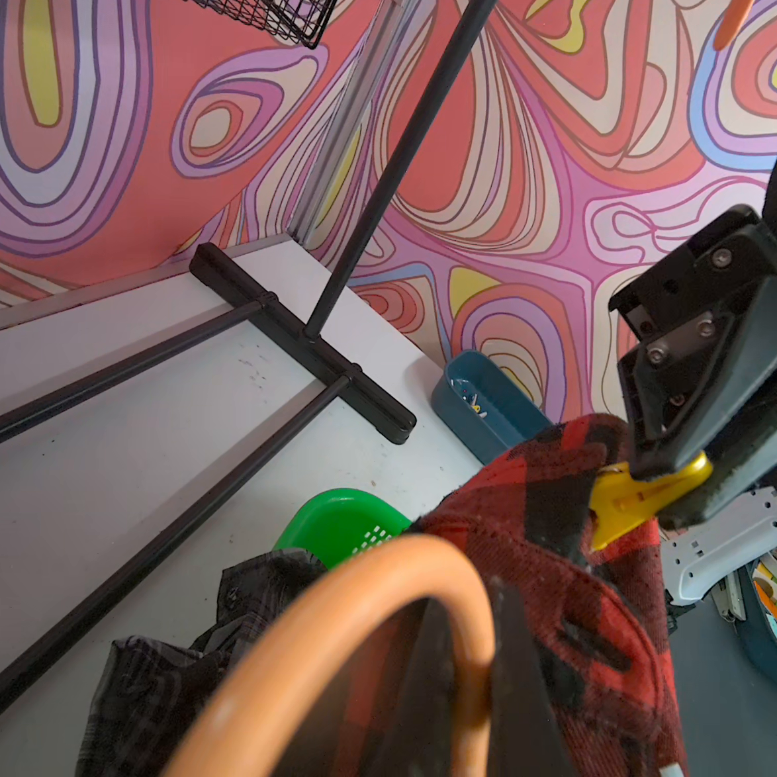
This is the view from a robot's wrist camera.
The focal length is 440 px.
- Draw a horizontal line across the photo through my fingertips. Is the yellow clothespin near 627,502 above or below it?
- above
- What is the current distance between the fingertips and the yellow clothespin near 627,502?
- 0.072 m
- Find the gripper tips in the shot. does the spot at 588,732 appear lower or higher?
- lower
